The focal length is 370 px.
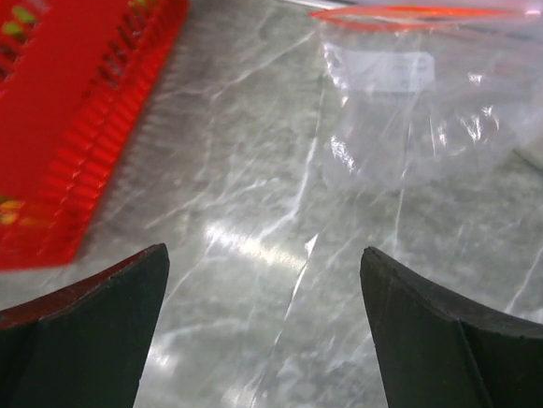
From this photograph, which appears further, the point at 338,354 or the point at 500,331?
the point at 338,354

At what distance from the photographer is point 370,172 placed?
409mm

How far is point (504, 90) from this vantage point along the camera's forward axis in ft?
1.327

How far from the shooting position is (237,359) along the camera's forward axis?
15.15 inches

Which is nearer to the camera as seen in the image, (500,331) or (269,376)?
(500,331)

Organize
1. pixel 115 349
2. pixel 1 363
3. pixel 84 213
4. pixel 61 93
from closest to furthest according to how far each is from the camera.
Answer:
pixel 1 363 → pixel 115 349 → pixel 61 93 → pixel 84 213

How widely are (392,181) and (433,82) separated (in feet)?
0.417

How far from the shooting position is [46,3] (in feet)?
0.942

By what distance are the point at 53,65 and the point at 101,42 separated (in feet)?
0.205

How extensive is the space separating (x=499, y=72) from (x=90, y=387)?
0.481m

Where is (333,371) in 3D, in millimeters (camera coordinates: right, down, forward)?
(62, 168, 367)

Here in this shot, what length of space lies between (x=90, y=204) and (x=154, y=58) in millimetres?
195

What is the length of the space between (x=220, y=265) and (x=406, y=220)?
20.9 cm

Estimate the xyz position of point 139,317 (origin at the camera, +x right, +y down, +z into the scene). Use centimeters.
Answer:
(-4.3, 3.7, 12.0)

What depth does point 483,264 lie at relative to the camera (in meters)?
0.367

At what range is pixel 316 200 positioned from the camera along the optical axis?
0.412 m

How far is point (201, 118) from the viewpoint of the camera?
18.15 inches

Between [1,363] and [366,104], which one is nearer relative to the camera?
[1,363]

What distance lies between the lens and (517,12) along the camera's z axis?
1.300 feet

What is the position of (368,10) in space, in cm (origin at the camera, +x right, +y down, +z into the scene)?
(12.1, -23.9, 45.5)

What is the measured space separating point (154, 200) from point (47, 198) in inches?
4.52

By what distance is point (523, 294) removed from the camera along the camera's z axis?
354 mm

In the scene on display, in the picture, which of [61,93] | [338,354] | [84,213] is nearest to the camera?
[61,93]
